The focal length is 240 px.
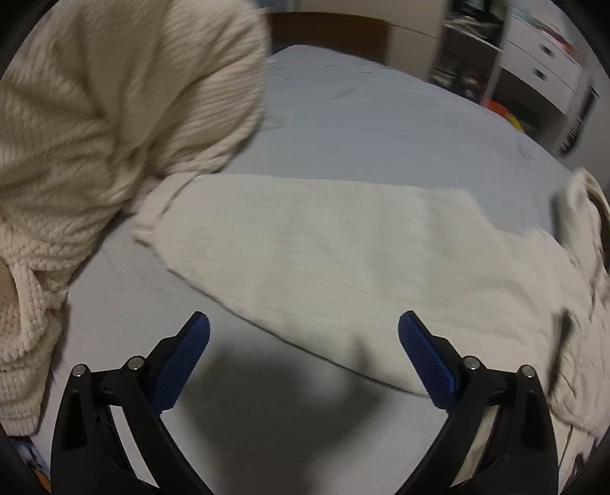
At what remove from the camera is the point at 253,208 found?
9.24 inches

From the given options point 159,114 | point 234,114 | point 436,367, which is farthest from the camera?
point 234,114

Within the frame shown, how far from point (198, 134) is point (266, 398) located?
0.316 metres

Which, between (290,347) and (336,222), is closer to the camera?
(290,347)

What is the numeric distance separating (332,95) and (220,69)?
31.2 centimetres

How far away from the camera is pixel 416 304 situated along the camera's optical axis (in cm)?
18.1

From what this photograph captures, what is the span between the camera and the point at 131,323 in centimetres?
18.2

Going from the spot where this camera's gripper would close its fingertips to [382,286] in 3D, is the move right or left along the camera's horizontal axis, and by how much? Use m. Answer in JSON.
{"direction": "right", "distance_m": 0.066}

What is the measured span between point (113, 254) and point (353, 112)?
0.480 metres

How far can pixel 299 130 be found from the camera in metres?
0.374

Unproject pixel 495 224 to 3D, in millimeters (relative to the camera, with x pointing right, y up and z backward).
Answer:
(278, 37, -261)

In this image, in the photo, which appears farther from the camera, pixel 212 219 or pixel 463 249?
pixel 212 219

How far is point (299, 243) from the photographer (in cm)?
21.3

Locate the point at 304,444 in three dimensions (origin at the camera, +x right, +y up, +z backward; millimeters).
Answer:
(-1, -150, -136)

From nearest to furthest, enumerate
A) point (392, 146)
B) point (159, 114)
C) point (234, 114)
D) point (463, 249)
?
point (463, 249), point (159, 114), point (234, 114), point (392, 146)

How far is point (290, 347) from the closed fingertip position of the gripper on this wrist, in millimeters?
67

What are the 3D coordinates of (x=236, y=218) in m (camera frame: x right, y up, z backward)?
(-0.069, 0.032, -0.227)

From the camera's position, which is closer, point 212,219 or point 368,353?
point 368,353

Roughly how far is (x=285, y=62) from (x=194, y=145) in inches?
23.89

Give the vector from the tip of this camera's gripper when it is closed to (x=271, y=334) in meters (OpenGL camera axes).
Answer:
(-0.028, -0.035, -0.055)

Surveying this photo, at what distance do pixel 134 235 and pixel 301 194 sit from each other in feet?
0.687

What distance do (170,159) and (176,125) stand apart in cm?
5.0

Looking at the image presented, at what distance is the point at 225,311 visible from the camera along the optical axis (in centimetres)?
19.5

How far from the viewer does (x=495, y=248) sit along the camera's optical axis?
17.1 centimetres

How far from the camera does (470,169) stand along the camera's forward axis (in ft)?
1.065

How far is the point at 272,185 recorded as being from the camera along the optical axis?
25.3 cm

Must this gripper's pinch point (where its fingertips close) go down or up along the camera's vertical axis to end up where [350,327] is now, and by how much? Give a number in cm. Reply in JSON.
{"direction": "down", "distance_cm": 2.5}
